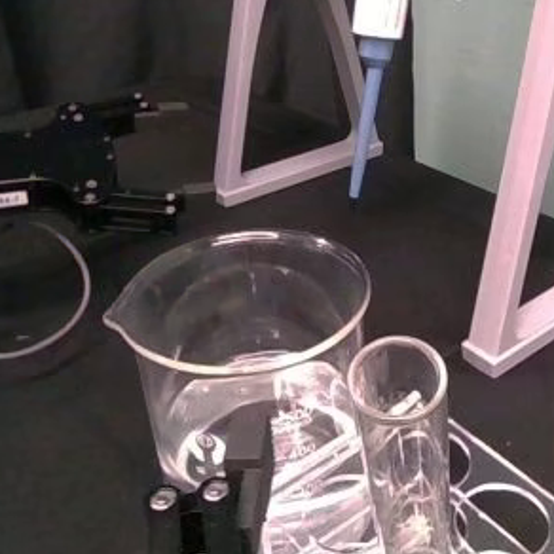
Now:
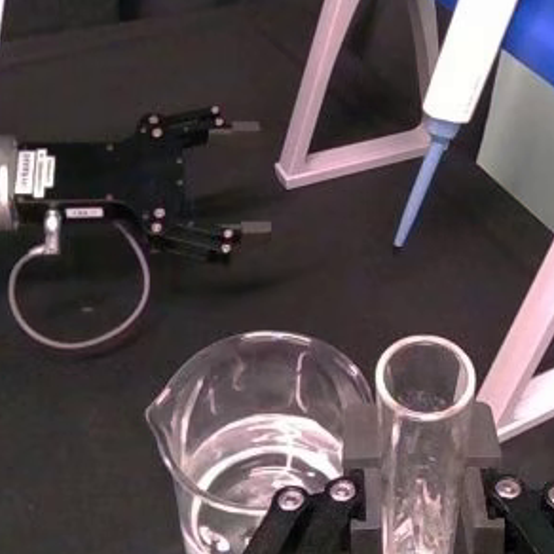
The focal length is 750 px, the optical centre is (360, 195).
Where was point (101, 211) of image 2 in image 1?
[25, 196]
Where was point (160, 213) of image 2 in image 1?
[92, 184]
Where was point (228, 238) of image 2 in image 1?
[171, 201]
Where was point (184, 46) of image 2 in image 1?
hidden
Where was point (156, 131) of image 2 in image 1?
[77, 117]
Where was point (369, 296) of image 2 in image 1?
hidden
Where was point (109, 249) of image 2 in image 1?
[40, 283]
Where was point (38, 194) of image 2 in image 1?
out of view
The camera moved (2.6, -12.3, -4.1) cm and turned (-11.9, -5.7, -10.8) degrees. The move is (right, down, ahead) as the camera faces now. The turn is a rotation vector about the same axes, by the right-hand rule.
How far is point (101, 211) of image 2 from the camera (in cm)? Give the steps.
Same point in image 1: (25, 196)
Lens distortion: small
With the camera's turn undone = (25, 196) rotated by (11.9, 5.7, 10.8) degrees = (123, -14)
Disparity in y = -14 - 211 = -225 px
Pixels from centre = -14 - 195 = -209 px
Depth = (focal length * move down - pixels from centre * move ahead) / disparity = (750 * (-12.3) - (-209) * (-4.1)) / (-225) = (-9225 - 856.9) / (-225) = -10081.9 / (-225) = 44.8 cm
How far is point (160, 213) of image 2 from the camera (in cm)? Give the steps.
Same point in image 1: (92, 184)
Lens distortion: small
With the camera's turn undone = (92, 184) rotated by (11.9, 5.7, 10.8) degrees = (188, -15)
Disparity in y = -15 - 213 = -228 px
Pixels from centre = -15 - 195 = -210 px
Depth = (focal length * move down - pixels from centre * move ahead) / disparity = (750 * (-12.3) - (-210) * (-4.1)) / (-228) = (-9225 - 861) / (-228) = -10086 / (-228) = 44.2 cm
